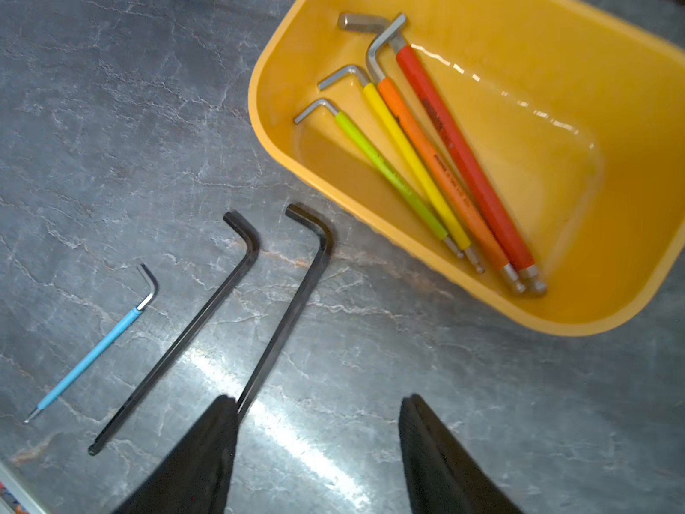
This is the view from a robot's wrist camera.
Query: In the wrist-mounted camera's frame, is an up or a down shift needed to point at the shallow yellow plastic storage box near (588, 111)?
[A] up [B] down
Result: A
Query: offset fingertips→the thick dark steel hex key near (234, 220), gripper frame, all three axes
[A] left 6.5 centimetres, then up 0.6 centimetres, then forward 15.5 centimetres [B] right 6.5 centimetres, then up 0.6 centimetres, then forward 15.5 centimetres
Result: A
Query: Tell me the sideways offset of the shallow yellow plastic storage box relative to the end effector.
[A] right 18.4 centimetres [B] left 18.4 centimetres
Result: A
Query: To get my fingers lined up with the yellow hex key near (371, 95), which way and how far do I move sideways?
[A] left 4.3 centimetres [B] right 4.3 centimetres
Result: B
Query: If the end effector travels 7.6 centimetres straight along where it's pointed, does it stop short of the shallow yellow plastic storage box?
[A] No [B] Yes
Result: B
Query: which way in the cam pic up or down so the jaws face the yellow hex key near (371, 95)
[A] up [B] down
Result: A
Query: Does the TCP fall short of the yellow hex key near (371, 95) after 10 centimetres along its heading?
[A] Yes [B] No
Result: A
